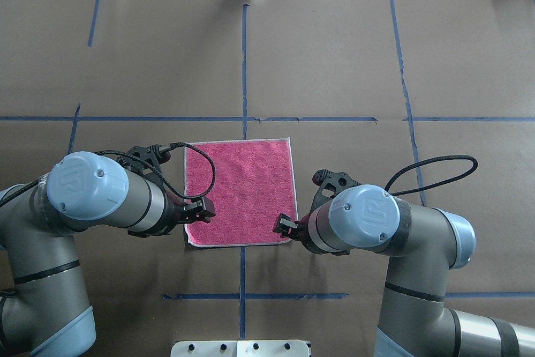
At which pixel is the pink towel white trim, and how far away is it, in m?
(254, 184), 0.837 m
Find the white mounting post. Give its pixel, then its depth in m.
(240, 348), 0.688 m
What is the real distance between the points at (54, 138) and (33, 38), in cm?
29.9
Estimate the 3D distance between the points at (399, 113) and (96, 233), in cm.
74.4
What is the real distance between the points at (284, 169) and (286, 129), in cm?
10.3
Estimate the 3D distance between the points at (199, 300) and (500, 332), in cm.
51.1
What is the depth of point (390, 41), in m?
0.983
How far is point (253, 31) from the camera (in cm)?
98.6
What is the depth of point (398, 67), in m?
0.948
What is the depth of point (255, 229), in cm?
80.1
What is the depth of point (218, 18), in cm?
100.8
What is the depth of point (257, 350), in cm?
70.7
